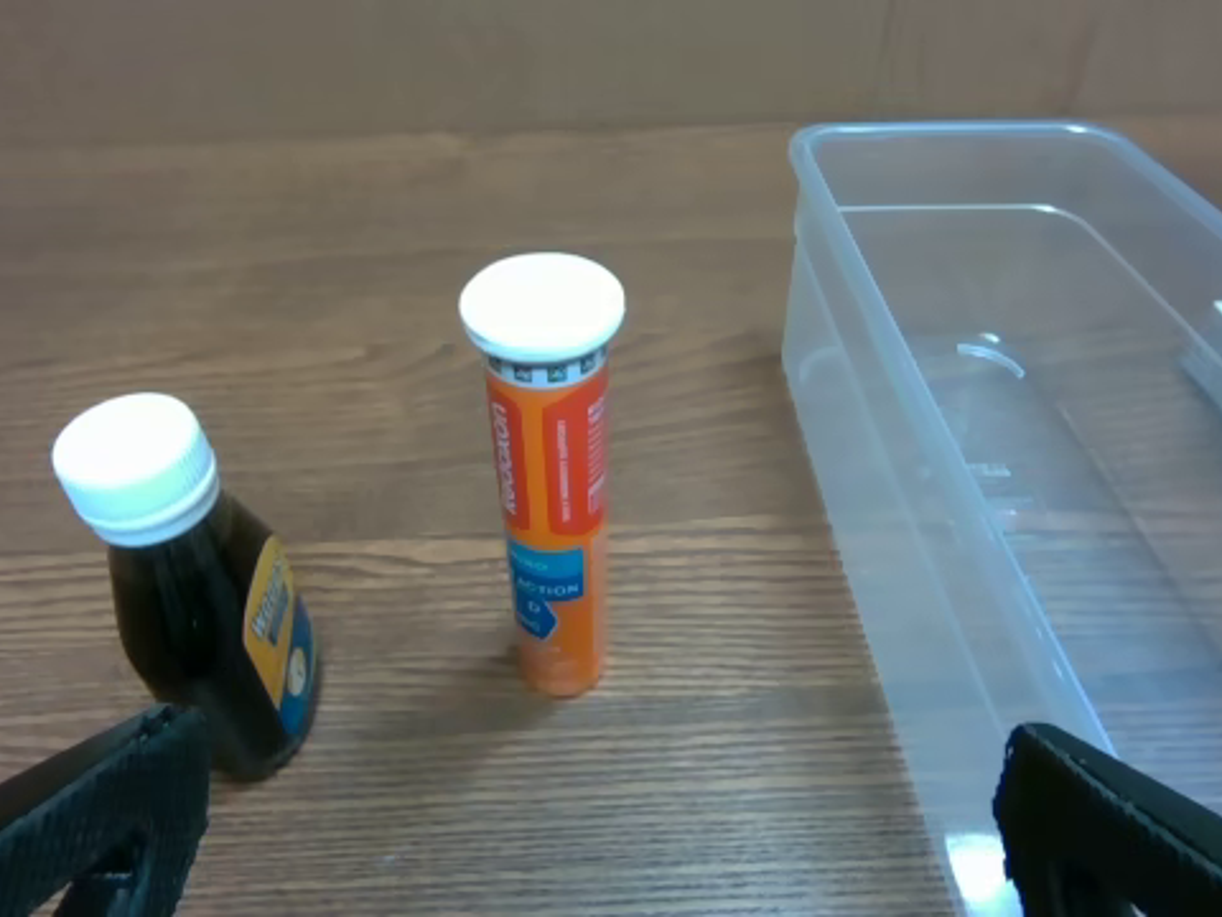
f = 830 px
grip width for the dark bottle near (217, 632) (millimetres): 42
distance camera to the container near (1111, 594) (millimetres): 282
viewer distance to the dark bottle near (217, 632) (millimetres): 196
